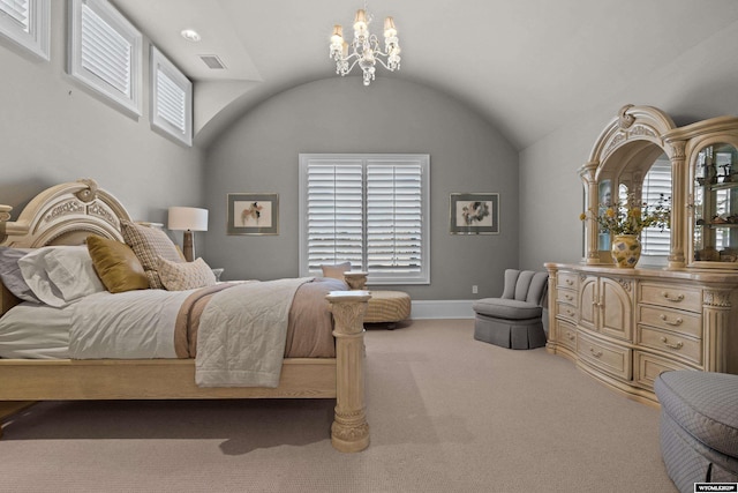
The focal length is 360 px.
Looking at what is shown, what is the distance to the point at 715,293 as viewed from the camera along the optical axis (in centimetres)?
206

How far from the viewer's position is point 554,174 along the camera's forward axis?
4426mm

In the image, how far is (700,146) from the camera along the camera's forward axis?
2.37m

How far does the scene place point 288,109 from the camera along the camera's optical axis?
5.18 meters

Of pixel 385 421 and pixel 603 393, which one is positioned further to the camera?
pixel 603 393

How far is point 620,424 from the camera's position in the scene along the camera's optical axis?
217 centimetres

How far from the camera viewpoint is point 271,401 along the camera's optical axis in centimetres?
252

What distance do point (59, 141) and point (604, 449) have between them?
4111mm

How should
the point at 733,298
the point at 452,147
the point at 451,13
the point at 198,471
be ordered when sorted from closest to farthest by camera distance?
the point at 198,471 → the point at 733,298 → the point at 451,13 → the point at 452,147

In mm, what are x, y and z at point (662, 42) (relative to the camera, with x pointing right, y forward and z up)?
(2259, 2764, 1571)

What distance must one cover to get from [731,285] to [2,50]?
4606mm

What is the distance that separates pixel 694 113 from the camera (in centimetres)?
263

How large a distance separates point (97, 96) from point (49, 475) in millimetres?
2808

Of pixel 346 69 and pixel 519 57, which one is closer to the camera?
pixel 346 69

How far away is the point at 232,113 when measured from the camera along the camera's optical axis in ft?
16.3

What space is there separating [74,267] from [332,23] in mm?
3262

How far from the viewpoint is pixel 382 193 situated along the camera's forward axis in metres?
5.22

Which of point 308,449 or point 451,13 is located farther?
point 451,13

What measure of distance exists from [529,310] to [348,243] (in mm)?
2560

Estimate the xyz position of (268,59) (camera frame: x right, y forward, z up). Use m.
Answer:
(-1.20, 4.27, 2.22)

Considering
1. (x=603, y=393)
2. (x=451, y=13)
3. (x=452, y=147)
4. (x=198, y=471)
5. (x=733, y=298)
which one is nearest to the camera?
(x=198, y=471)

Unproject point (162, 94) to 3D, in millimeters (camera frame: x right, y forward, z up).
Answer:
(-2277, 3949, 1674)

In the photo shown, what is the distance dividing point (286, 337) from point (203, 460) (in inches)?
27.9
